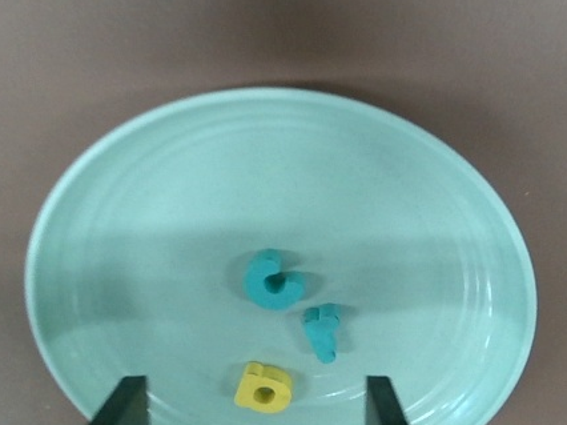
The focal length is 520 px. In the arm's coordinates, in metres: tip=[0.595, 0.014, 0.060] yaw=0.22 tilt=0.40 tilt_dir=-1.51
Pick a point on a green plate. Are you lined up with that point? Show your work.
Green plate: at (125, 239)
Going straight down, the gripper lands at: (271, 296)
Offset right in the picture: about -0.058 m
Offset up in the picture: about 0.023 m
Picture right, in the arm's axes = (cos(yaw), sin(yaw)) = (cos(0.22), sin(0.22)) = (0.976, 0.218)
Picture up, in the arm's axes = (-sin(yaw), cos(yaw)) = (-0.218, 0.976)
Move = offset right * picture right + offset up * picture up = -0.058 * (0.976, 0.218) + 0.023 * (-0.218, 0.976) = (-0.062, 0.010) m
Goal = tip + move = (0.595, 0.014) + (-0.062, 0.010) = (0.533, 0.024) m
Distance to move = sqrt((-0.062)^2 + 0.010^2) = 0.063 m
Lined up (within 0.02 m)? 0.063 >= 0.02, so no
